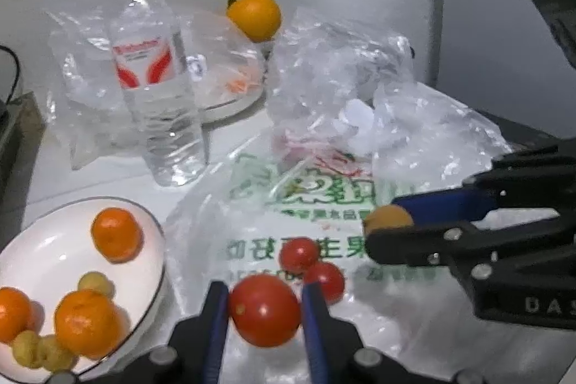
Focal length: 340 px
> A curtain drawn sideways across the camera's view hides the red tomato @ (266, 311) sooner than the orange @ (88, 324). Was it drawn from the left or right?
right
> If a robot cleared objects in order of distance from the camera, nearest first, would the orange @ (88, 324) be cleared before the red tomato @ (266, 311)?
no
> The white plate @ (45, 262) sits toward which compass direction, west or east, if this photo was taken with the camera level and looking south?
east
> If you cut out the orange @ (88, 324) and the red tomato @ (266, 311) and pasted them in a row keeping their left-to-right order, which would be leftmost, the red tomato @ (266, 311) or the orange @ (88, 324)?
the orange
> When rendering a z-buffer whose values increase with distance from the camera, which has the smaller value, the orange @ (88, 324) or the red tomato @ (266, 311)?
the red tomato
